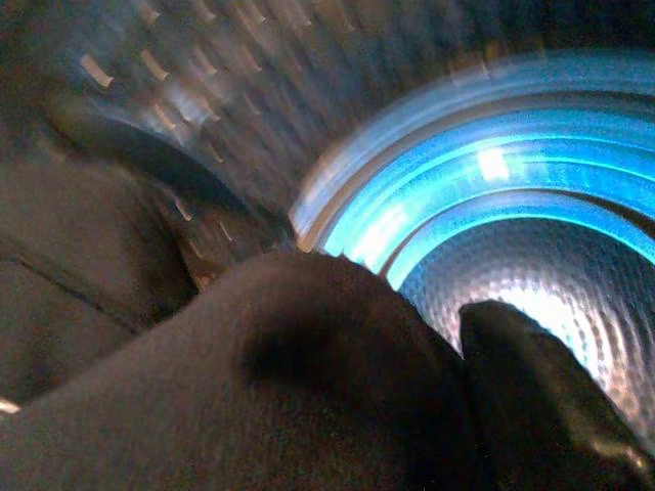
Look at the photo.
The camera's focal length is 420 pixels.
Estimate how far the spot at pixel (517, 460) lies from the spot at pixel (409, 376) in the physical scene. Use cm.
2.1 cm

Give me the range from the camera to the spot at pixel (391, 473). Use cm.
6.4 cm

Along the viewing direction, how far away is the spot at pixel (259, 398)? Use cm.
6.1 cm

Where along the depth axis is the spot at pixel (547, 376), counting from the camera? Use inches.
2.5 in

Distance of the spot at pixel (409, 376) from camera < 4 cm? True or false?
False

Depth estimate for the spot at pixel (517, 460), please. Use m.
0.066 m

